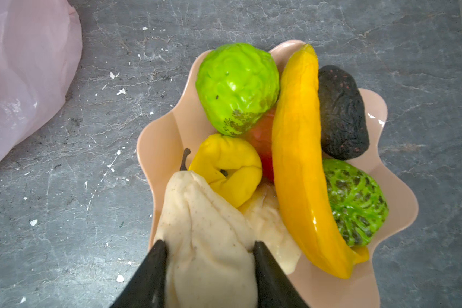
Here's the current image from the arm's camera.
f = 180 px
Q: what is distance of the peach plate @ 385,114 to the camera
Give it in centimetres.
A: 18.1
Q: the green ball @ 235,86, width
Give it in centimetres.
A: 6.7
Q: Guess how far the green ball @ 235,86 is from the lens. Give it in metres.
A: 0.137
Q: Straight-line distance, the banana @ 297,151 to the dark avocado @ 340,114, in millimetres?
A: 64
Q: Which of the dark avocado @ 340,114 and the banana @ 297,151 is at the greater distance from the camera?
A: dark avocado
